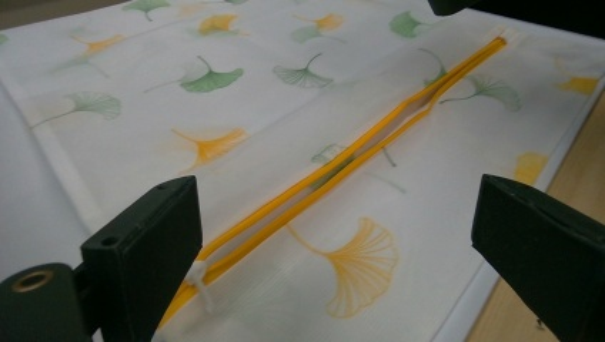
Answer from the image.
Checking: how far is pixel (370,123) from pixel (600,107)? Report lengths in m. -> Around 0.173 metres.
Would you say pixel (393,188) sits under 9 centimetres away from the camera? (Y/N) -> N.
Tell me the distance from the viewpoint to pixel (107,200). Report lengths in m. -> Around 0.177 metres.
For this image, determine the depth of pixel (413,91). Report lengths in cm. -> Around 24.6 centimetres.
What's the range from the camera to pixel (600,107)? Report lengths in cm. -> Around 22.8 centimetres.
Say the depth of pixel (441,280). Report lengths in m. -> Around 0.141 metres.
